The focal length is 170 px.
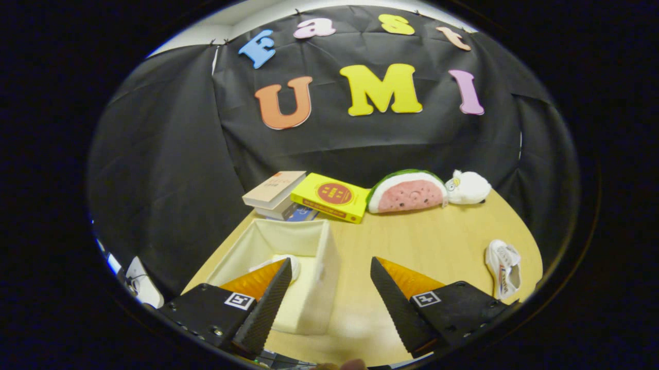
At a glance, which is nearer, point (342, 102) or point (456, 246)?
point (456, 246)

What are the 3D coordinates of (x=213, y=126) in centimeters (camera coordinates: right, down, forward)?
(-73.5, -42.9, 74.0)

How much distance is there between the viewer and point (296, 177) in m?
0.69

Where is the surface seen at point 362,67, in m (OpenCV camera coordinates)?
(0.133, -0.650, 0.565)

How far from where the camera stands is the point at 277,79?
2.127ft

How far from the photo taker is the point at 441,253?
338mm

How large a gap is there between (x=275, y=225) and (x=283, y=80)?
80.2cm

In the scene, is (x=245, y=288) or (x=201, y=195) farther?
(x=201, y=195)

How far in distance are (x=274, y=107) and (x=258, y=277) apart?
2.871ft

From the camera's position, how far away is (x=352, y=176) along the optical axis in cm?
82.5

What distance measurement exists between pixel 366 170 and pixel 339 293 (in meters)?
0.64

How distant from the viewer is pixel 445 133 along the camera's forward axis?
2.104ft

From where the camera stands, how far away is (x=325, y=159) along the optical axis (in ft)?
2.66

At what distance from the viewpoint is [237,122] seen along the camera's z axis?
779 mm

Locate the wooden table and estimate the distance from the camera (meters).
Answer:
(422, 236), 0.425 meters

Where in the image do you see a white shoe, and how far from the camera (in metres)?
[296, 272], 0.364 metres

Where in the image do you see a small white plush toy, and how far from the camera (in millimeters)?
(469, 187), 454 millimeters

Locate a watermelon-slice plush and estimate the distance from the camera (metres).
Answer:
(406, 193), 0.508 metres

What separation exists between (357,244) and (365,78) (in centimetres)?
78.8

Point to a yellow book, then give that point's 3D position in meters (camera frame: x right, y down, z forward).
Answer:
(331, 196), at (-0.009, 0.035, 0.574)

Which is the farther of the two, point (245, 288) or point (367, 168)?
point (367, 168)

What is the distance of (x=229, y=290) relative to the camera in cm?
7.1

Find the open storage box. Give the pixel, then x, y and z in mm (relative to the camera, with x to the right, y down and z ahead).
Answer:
(314, 287), at (-29, 170, 202)
